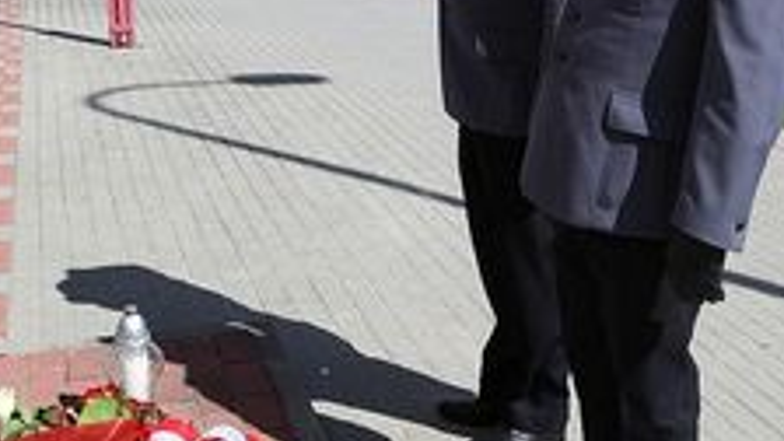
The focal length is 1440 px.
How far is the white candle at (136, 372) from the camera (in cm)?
418.4
